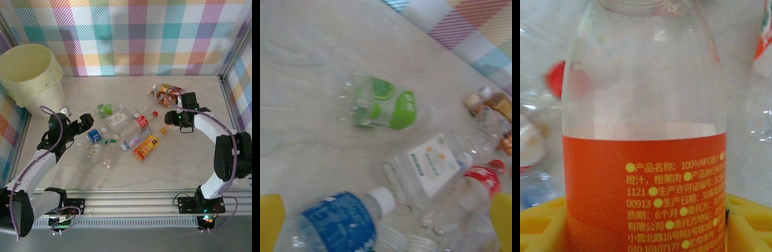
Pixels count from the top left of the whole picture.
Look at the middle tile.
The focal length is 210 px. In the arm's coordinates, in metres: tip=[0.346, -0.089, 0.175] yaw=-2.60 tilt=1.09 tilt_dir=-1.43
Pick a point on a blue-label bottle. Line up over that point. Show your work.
Blue-label bottle: pixel (338, 220)
Spot straight below the gripper: (307, 220)
Offset right in the image ≈ 0.021 m
Offset up in the image ≈ -0.001 m
Image right, in the arm's axes = (cos(yaw), sin(yaw)) = (cos(-2.60), sin(-2.60)) = (-0.857, -0.516)
Image up, in the arm's axes = (-sin(yaw), cos(yaw)) = (0.516, -0.857)
Move = offset right × image right + offset up × image up = 0.021 × (-0.857, -0.516) + (-0.001) × (0.516, -0.857) = (-0.019, -0.010) m
Goal = tip + move = (0.346, -0.089) + (-0.019, -0.010) = (0.327, -0.099) m
Distance to move = √((-0.019)² + (-0.010)²) = 0.021 m
Lined up before moving (within 0.02 m)? 0.021 ≥ 0.02, so no
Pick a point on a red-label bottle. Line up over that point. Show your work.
Red-label bottle: pixel (482, 178)
Spot straight below the gripper: (307, 220)
Offset right in the image ≈ 0.256 m
Offset up in the image ≈ 0.069 m
Image right, in the arm's axes = (cos(yaw), sin(yaw)) = (cos(-2.60), sin(-2.60)) = (-0.857, -0.516)
Image up, in the arm's axes = (-sin(yaw), cos(yaw)) = (0.516, -0.857)
Move = offset right × image right + offset up × image up = 0.256 × (-0.857, -0.516) + 0.069 × (0.516, -0.857) = (-0.184, -0.191) m
Goal = tip + move = (0.346, -0.089) + (-0.184, -0.191) = (0.162, -0.280) m
Distance to move = √((-0.184)² + (-0.191)²) = 0.265 m
Lined up before moving (within 0.02 m)? 0.265 ≥ 0.02, so no
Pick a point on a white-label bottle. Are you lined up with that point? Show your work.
White-label bottle: pixel (433, 163)
Spot straight below the gripper: (307, 220)
Offset right in the image ≈ 0.149 m
Offset up in the image ≈ 0.076 m
Image right, in the arm's axes = (cos(yaw), sin(yaw)) = (cos(-2.60), sin(-2.60)) = (-0.857, -0.516)
Image up, in the arm's axes = (-sin(yaw), cos(yaw)) = (0.516, -0.857)
Move = offset right × image right + offset up × image up = 0.149 × (-0.857, -0.516) + 0.076 × (0.516, -0.857) = (-0.088, -0.142) m
Goal = tip + move = (0.346, -0.089) + (-0.088, -0.142) = (0.258, -0.231) m
Distance to move = √((-0.088)² + (-0.142)²) = 0.167 m
Lined up (within 0.02 m)? 0.167 ≥ 0.02, so no
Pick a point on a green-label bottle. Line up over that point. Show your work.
Green-label bottle: pixel (383, 102)
Spot straight below the gripper: (307, 220)
Offset right in the image ≈ 0.063 m
Offset up in the image ≈ 0.134 m
Image right, in the arm's axes = (cos(yaw), sin(yaw)) = (cos(-2.60), sin(-2.60)) = (-0.857, -0.516)
Image up, in the arm's axes = (-sin(yaw), cos(yaw)) = (0.516, -0.857)
Move = offset right × image right + offset up × image up = 0.063 × (-0.857, -0.516) + 0.134 × (0.516, -0.857) = (0.015, -0.147) m
Goal = tip + move = (0.346, -0.089) + (0.015, -0.147) = (0.361, -0.236) m
Distance to move = √(0.015² + (-0.147)²) = 0.148 m
Lined up before moving (within 0.02 m)? 0.148 ≥ 0.02, so no
